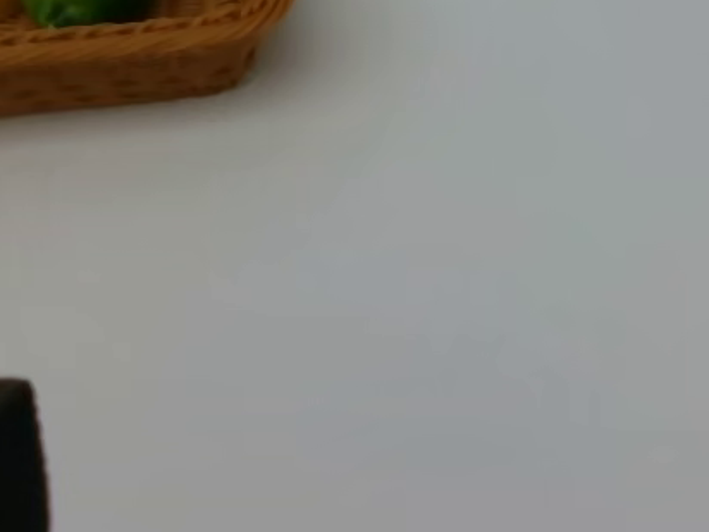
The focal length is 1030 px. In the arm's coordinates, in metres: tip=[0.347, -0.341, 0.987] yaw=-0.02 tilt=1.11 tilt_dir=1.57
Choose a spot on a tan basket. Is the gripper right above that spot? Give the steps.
Tan basket: at (62, 74)
Spot straight below the gripper: below the picture
Offset right in the picture ≈ -0.172 m
Offset up in the picture ≈ 0.295 m
Picture right, in the arm's axes = (cos(yaw), sin(yaw)) = (cos(-0.02), sin(-0.02)) = (1.000, -0.020)
Picture up, in the arm's axes = (-sin(yaw), cos(yaw)) = (0.020, 1.000)
Move = offset right × picture right + offset up × picture up = -0.172 × (1.000, -0.020) + 0.295 × (0.020, 1.000) = (-0.166, 0.298) m
Target = tip + move = (0.347, -0.341) + (-0.166, 0.298) = (0.181, -0.043) m
Length of the move = √((-0.166)² + 0.298²) = 0.341 m
Lined up (within 0.02 m)? 0.341 ≥ 0.02, so no
